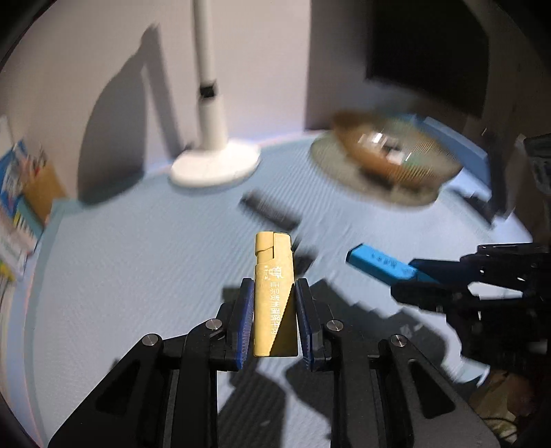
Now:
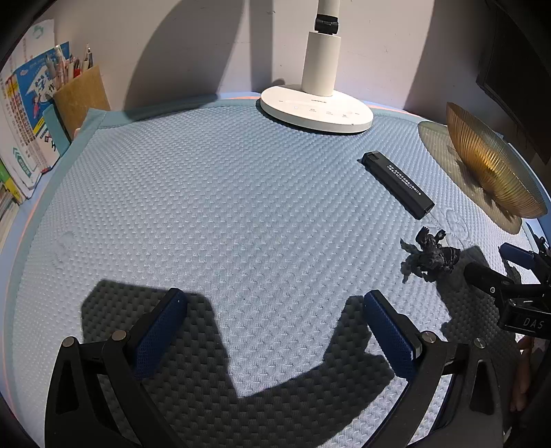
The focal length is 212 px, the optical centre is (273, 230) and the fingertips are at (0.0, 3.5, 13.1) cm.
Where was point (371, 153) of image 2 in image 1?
[247, 194]
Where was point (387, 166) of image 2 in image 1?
[260, 202]
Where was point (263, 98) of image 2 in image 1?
[174, 168]
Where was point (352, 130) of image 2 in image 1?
[239, 176]
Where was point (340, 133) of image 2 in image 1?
[232, 181]
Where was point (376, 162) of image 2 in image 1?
[251, 201]
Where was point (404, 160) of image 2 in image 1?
[284, 187]
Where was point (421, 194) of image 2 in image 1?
[283, 219]
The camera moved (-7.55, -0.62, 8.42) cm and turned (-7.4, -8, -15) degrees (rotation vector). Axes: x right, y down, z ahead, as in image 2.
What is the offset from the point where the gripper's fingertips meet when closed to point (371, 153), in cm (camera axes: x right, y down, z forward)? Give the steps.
Same point in image 1: (247, 194)
Lens distortion: too large to triangulate
Estimated depth ~ 18.3 cm
Right of the camera ~ 9.7 cm
Down from the camera ~ -7.5 cm
Offset = (right, down, depth) - fingertips = (9.7, -7.5, 18.3) - (0.0, 3.5, 13.1) = (9.7, -11.0, 5.2) cm
Is that point where the fingertips would close? no
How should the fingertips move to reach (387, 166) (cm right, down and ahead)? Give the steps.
Same point in image 1: (260, 202)
Lens distortion: too large to triangulate
Estimated depth ~ 17.3 cm
Right of the camera ~ 10.9 cm
Down from the camera ~ -6.0 cm
Offset = (right, down, depth) - fingertips = (10.9, -6.0, 17.3) - (0.0, 3.5, 13.1) = (10.9, -9.5, 4.2) cm
Is that point where the fingertips would close? no
